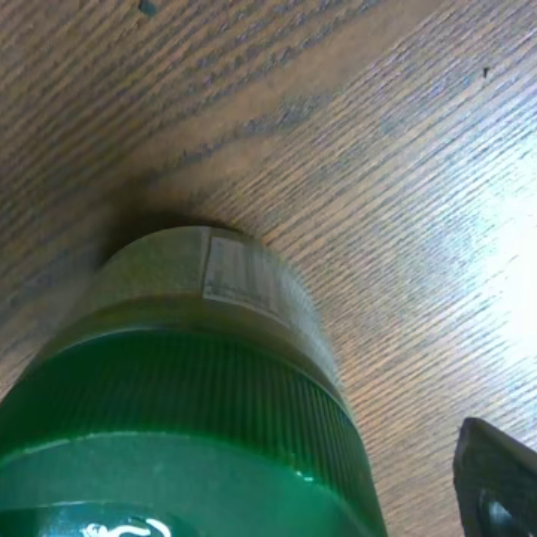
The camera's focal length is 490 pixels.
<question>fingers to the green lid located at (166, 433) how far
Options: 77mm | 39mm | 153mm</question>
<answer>39mm</answer>
